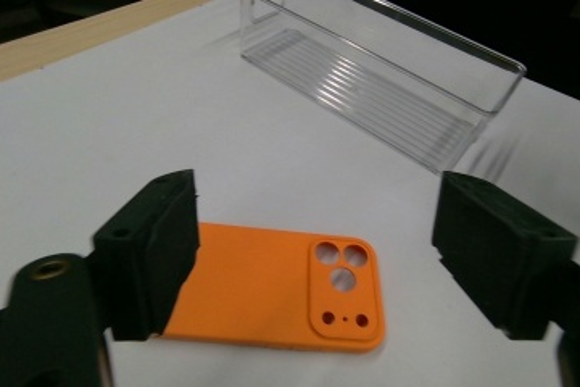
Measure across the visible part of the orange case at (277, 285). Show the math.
Actual span ~ 7.3 cm
Opposite edges: (272, 345), (282, 231)
Apparent span = sqrt((282 - 272)**2 + (345 - 231)**2) = 114 px
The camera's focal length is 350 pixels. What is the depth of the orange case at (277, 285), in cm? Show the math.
Depth = focal length * actual span / apparent span = 350 * 7.3 / 114 = 22.4 cm
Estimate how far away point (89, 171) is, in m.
0.266
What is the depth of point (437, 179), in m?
0.309
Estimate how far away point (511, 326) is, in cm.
7.6
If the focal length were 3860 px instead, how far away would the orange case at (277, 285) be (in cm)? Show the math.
Depth = focal length * actual span / apparent span = 3860 * 7.3 / 114 = 247.2 cm
